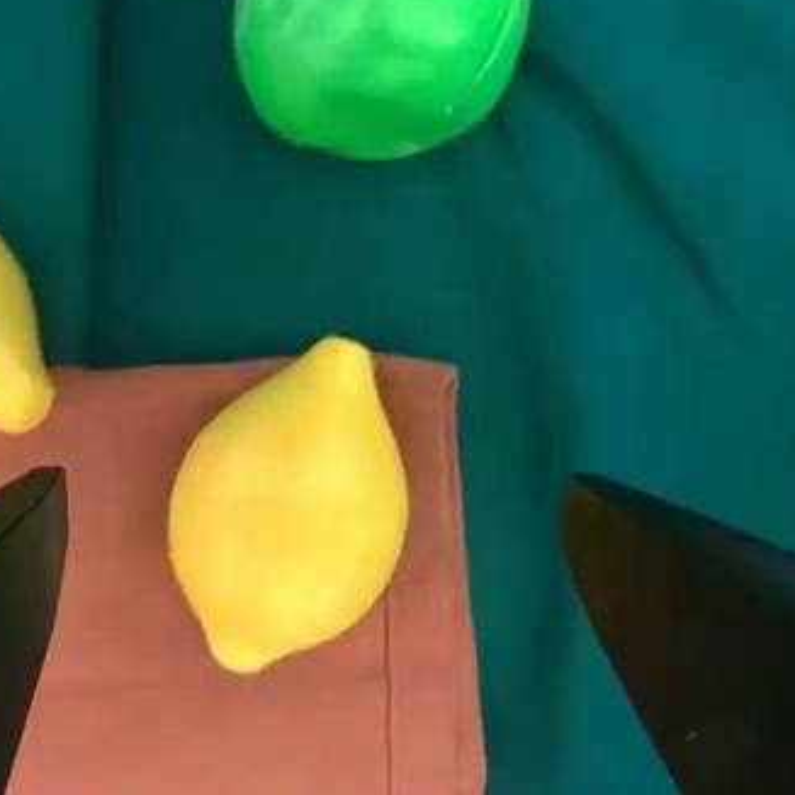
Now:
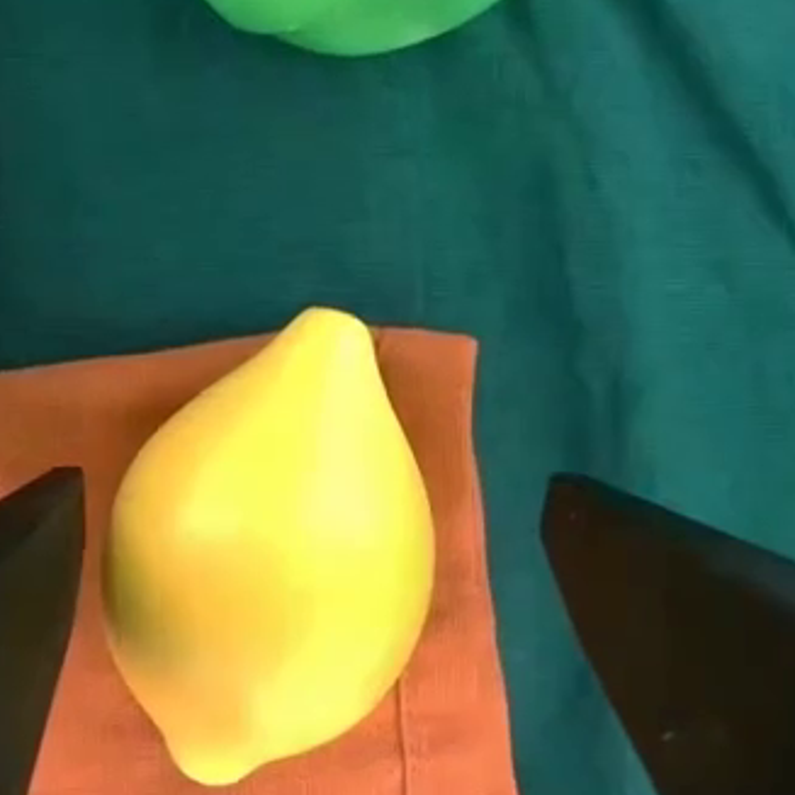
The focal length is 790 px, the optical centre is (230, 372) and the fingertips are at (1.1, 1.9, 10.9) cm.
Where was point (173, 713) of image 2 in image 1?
[214, 619]
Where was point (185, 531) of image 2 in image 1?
[228, 491]
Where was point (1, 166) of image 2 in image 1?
[122, 225]
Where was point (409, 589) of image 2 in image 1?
[388, 543]
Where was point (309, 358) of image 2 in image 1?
[323, 374]
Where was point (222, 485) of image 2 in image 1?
[255, 461]
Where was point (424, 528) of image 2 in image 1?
[402, 500]
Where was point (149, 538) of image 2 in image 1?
[202, 494]
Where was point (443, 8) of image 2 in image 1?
[429, 134]
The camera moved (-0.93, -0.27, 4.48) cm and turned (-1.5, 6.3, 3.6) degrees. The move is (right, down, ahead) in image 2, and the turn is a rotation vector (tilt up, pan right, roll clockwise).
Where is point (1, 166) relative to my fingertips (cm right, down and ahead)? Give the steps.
In image 1: (122, 225)
Lens distortion: small
With the camera's turn undone = (122, 225) rotated by (1.5, -6.3, -3.6) degrees = (21, 210)
Disparity in y = 210 − 166 = 44 px
Pixels from centre = 210 − 372 = -162 px
Depth = (focal length × move down − pixels from centre × move ahead) / disparity = (790 × (-0.27) − (-162) × 4.48) / 44 = (-213.3 − (-725.76)) / 44 = 512.46 / 44 = 11.6 cm
Right of the camera = (x − centre x) × depth / focal length = (1 − 230) × 11.6 / 790 = -3.4 cm
Down from the camera = (y − centre y) × depth / focal length = (166 − 372) × 11.6 / 790 = -3.0 cm
From the fingertips = (right, down, depth) − fingertips = (-3.4, -3.0, 11.6) − (1.1, 1.9, 10.9) = (-4.5, -4.9, 0.7) cm
Between the fingers? no
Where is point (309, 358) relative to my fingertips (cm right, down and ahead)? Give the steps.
In image 1: (323, 374)
Lens distortion: small
With the camera's turn undone = (323, 374) rotated by (1.5, -6.3, -3.6) degrees = (235, 350)
Disparity in x = 235 − 309 = -74 px
Pixels from centre = 235 − 230 = 5 px
Depth = (focal length × move right − pixels from centre × move ahead) / disparity = (790 × (-0.93) − 5 × 4.48) / (-74) = (-734.7 − 22.4) / (-74) = -757.1 / (-74) = 10.2 cm
Right of the camera = (x − centre x) × depth / focal length = (309 − 230) × 10.2 / 790 = 1.0 cm
Down from the camera = (y − centre y) × depth / focal length = (358 − 372) × 10.2 / 790 = -0.2 cm
From the fingertips = (right, down, depth) − fingertips = (1.0, -0.2, 10.2) − (1.1, 1.9, 10.9) = (-0.1, -2.1, -0.7) cm
Between the fingers? no
